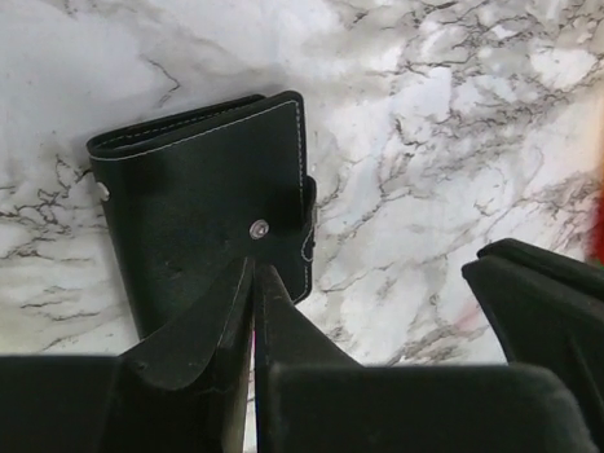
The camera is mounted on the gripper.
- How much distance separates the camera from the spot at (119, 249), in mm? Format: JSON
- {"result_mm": 175}
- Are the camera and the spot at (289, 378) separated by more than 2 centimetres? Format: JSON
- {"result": true}
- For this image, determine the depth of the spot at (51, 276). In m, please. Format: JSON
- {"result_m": 0.179}
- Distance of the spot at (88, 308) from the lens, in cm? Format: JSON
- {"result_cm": 19.5}
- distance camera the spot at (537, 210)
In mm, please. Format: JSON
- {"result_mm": 393}
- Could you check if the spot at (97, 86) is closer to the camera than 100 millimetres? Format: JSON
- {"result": false}
